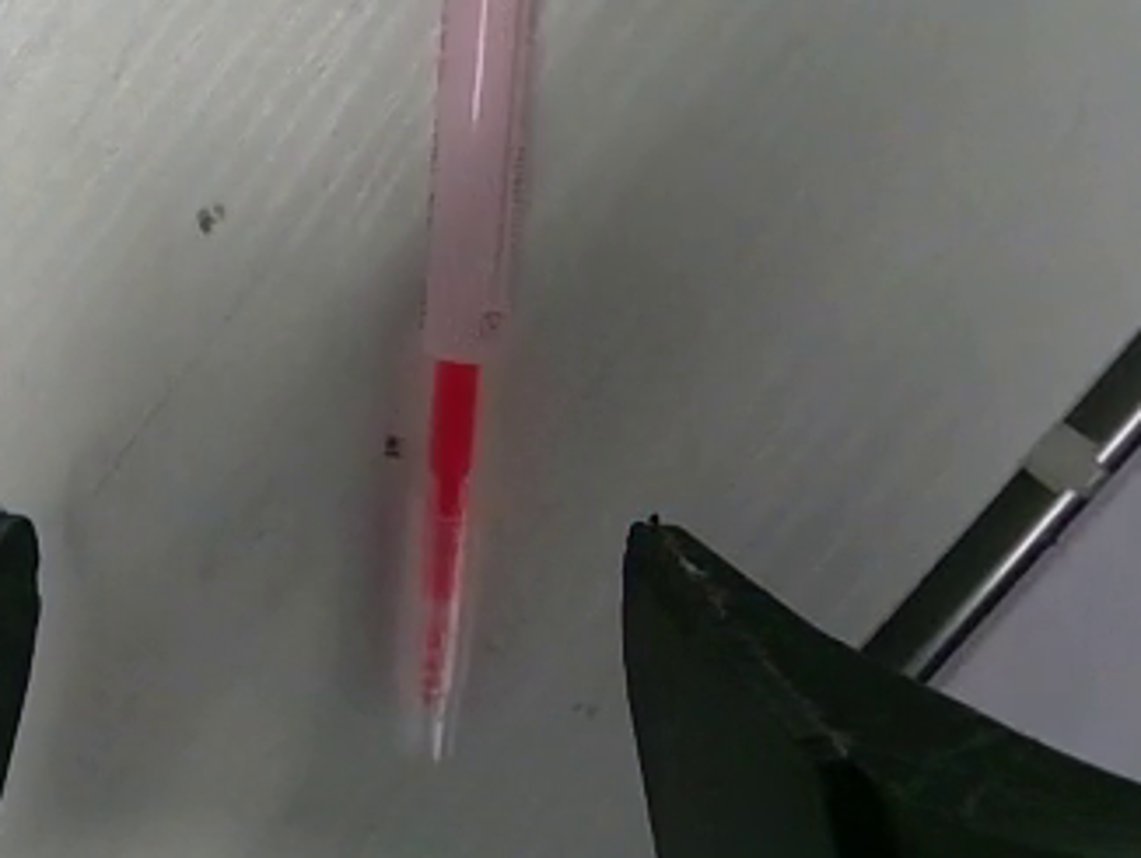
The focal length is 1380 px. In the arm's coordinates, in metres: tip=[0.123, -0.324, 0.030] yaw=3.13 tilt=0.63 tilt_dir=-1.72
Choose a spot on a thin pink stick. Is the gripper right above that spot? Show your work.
Thin pink stick: pixel (481, 124)
Going straight down, the gripper lands at: (313, 496)
Gap right in the image ≈ 0.019 m
Gap up in the image ≈ 0.045 m
Image right, in the arm's axes = (cos(yaw), sin(yaw)) = (cos(3.13), sin(3.13)) = (-1.000, 0.012)
Image up, in the arm's axes = (-sin(yaw), cos(yaw)) = (-0.012, -1.000)
Move = gap right × image right + gap up × image up = 0.019 × (-1.000, 0.012) + 0.045 × (-0.012, -1.000) = (-0.020, -0.045) m
Target = tip + move = (0.123, -0.324) + (-0.020, -0.045) = (0.103, -0.369) m
Length of the move = √((-0.020)² + (-0.045)²) = 0.049 m
Lined up (within 0.02 m)? 0.049 ≥ 0.02, so no
